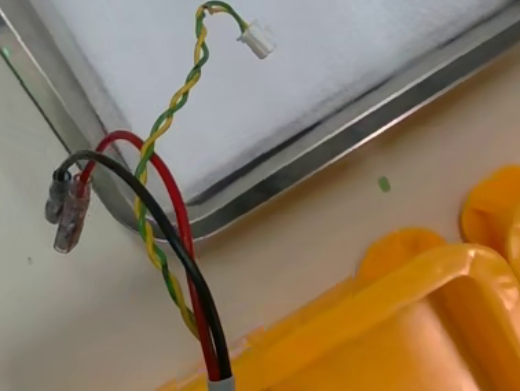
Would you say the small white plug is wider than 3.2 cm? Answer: no
